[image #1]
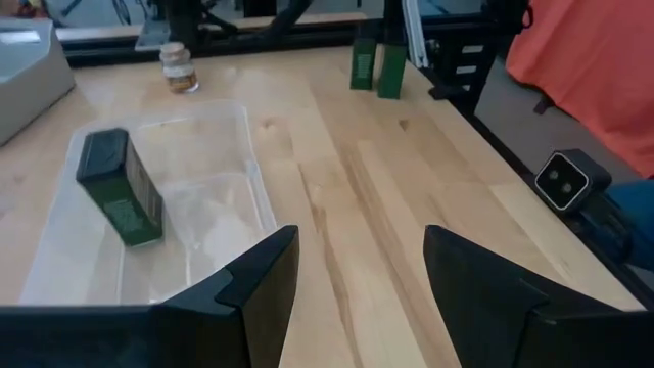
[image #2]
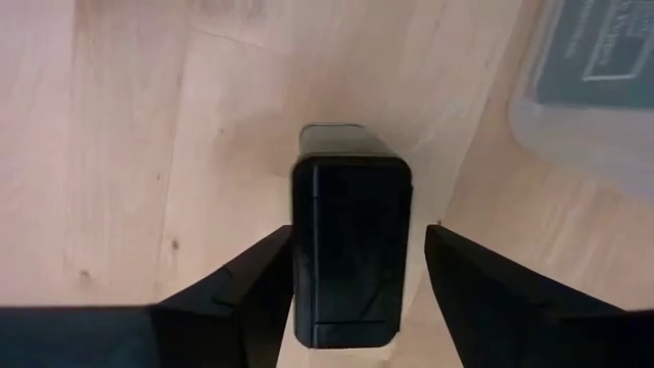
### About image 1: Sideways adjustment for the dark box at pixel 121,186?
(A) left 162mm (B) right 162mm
A

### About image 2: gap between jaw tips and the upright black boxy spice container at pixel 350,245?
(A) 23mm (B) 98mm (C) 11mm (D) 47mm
A

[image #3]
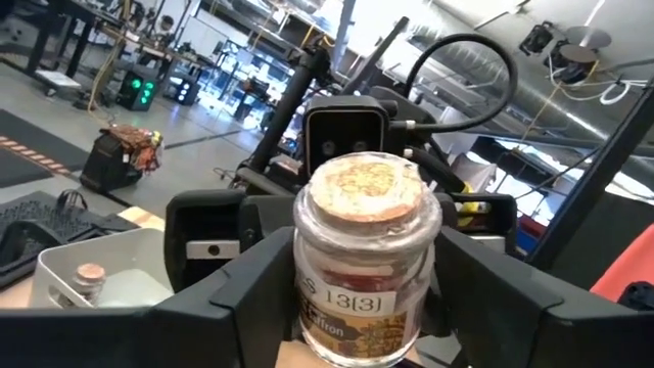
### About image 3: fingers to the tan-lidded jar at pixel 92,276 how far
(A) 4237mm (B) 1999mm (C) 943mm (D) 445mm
D

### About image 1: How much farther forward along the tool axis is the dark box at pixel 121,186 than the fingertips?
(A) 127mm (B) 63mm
A

